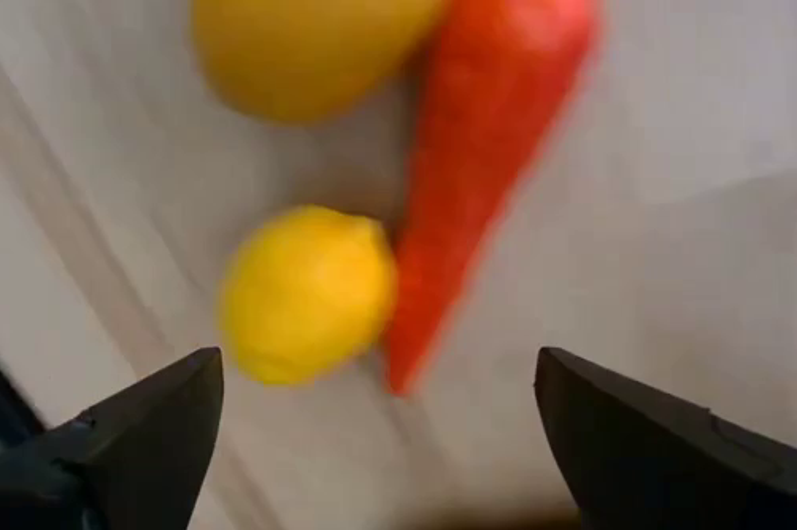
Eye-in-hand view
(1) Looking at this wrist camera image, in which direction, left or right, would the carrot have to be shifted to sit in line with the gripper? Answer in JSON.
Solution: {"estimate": "left"}
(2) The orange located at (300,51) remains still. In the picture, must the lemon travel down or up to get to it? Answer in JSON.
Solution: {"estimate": "up"}
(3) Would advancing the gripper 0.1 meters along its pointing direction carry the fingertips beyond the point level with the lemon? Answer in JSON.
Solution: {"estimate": true}
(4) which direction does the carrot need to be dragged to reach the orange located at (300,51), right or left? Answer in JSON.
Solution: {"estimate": "left"}
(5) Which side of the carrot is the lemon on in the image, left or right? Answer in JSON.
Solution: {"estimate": "left"}
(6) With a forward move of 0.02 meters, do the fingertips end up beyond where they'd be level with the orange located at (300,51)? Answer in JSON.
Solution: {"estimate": false}
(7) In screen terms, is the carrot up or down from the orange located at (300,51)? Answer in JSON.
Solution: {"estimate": "down"}
